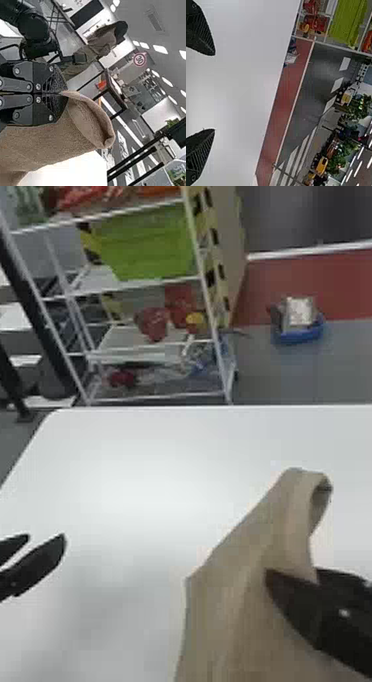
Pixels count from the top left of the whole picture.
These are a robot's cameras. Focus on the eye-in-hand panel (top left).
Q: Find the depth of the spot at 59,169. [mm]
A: 601 mm.
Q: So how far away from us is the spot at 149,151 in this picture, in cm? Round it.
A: 232 cm.
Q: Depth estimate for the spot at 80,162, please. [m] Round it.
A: 0.73 m.
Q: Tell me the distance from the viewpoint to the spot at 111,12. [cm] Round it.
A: 847 cm.
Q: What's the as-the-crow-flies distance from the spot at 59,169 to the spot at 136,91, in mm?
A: 1803 mm.
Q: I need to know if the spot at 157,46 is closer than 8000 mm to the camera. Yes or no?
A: Yes.
